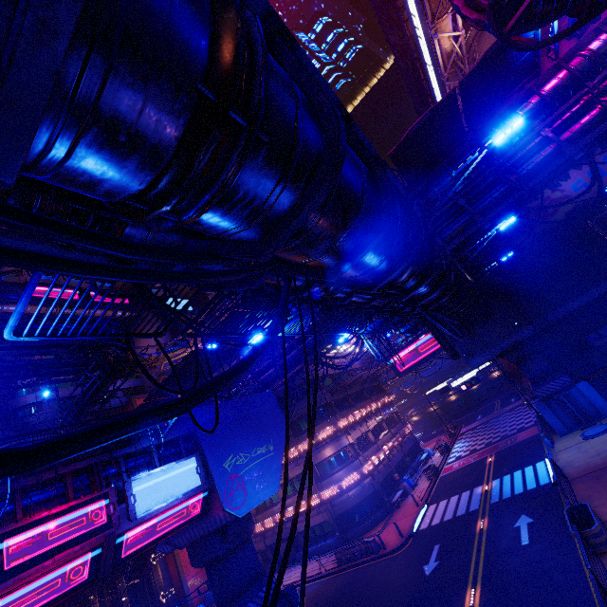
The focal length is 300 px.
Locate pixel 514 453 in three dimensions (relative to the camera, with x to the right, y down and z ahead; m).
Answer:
(18.26, 13.01, 26.27)

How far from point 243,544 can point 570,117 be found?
99.6 ft

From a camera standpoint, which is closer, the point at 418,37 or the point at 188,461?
the point at 188,461

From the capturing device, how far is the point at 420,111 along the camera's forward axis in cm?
5356

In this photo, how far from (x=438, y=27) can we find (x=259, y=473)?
48.9m

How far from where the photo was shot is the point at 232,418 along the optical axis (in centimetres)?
1911

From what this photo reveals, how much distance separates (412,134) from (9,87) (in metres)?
18.1

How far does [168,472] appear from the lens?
14320mm

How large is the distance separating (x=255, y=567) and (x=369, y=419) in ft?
74.9

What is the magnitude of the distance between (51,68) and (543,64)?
23.7 metres

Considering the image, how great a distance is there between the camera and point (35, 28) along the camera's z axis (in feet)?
3.82

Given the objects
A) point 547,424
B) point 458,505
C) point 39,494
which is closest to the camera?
point 39,494

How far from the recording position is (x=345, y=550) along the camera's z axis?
24281 millimetres

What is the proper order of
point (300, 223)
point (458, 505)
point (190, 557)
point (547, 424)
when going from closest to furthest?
point (300, 223), point (190, 557), point (458, 505), point (547, 424)

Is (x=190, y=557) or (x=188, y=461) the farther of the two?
(x=190, y=557)

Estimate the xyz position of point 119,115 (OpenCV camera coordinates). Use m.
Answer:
(-1.00, -1.02, 1.64)

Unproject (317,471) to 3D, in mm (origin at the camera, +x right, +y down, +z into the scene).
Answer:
(1377, 16857, 30391)

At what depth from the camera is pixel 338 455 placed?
1224 inches

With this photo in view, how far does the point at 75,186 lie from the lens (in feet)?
6.59

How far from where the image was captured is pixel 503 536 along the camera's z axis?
1641cm

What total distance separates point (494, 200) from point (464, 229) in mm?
2109

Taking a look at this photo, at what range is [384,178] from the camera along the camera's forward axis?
3.98 metres

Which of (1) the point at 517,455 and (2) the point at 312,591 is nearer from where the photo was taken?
(2) the point at 312,591
